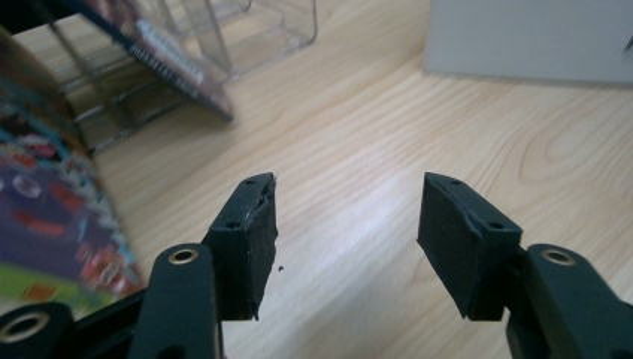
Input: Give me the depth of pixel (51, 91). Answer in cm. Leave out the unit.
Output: 22.7
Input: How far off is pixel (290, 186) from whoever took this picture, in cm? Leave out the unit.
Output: 16.9
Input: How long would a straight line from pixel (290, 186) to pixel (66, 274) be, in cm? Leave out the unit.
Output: 9.8
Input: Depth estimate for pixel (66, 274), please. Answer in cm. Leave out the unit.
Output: 10.0
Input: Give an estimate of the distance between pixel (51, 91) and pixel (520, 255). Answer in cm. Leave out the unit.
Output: 29.1
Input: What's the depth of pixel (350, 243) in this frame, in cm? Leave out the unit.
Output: 14.4
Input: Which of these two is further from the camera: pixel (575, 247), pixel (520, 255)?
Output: pixel (575, 247)
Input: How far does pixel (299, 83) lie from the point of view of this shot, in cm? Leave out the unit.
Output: 22.9
